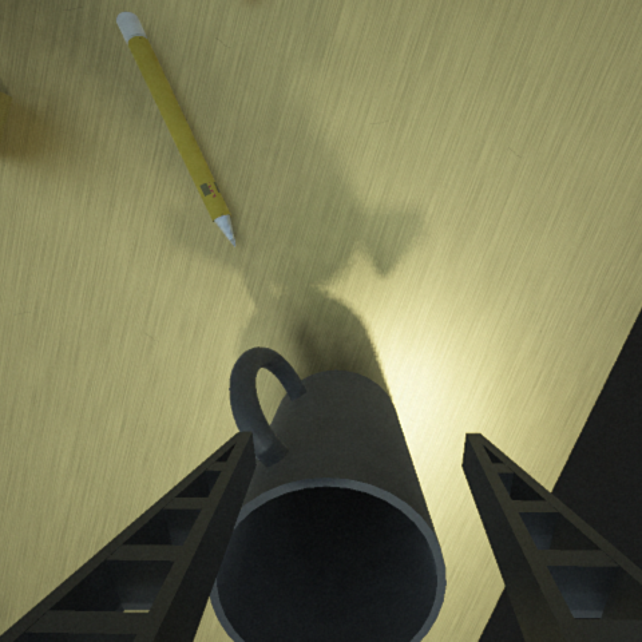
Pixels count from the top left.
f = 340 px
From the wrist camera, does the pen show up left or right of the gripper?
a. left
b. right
a
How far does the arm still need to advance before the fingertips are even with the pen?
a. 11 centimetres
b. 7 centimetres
a
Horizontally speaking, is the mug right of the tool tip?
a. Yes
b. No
b
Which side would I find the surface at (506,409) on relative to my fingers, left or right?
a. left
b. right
b
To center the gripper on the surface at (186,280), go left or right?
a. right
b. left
b
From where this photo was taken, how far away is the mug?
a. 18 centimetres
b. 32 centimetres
a
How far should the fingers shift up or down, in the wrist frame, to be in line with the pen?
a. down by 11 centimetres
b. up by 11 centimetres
b
